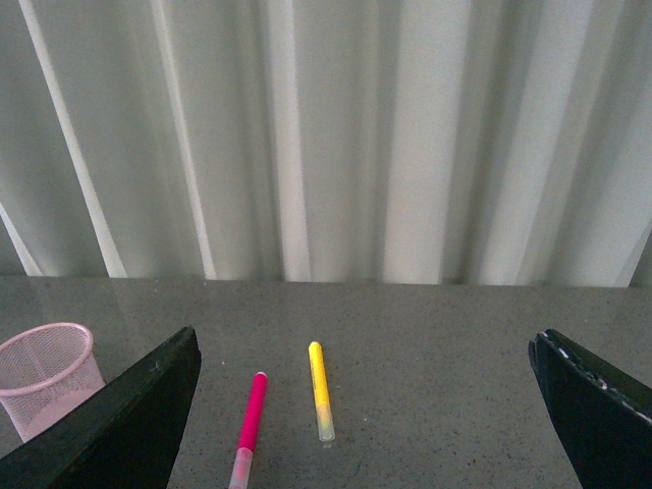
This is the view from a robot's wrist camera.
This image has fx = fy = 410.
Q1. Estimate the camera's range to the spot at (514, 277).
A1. Roughly 631 mm.

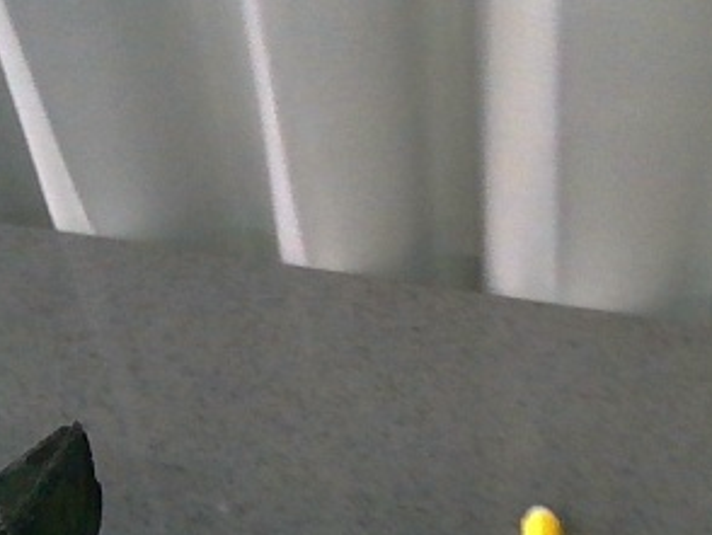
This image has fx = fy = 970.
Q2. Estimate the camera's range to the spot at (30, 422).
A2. Roughly 522 mm.

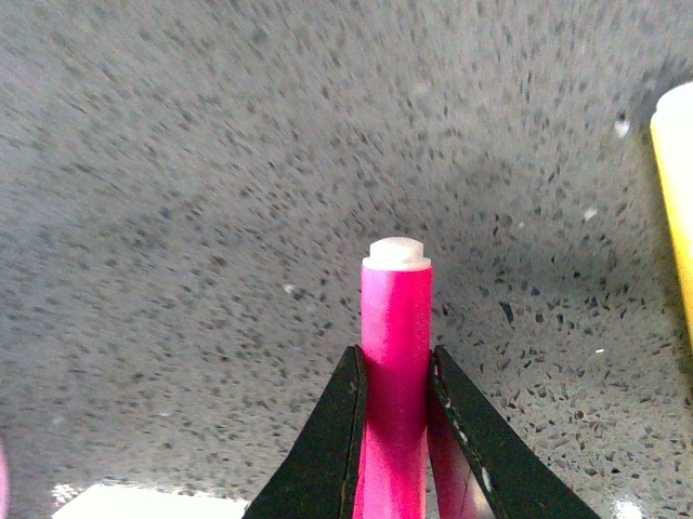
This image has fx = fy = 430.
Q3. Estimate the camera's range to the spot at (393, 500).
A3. Roughly 91 mm.

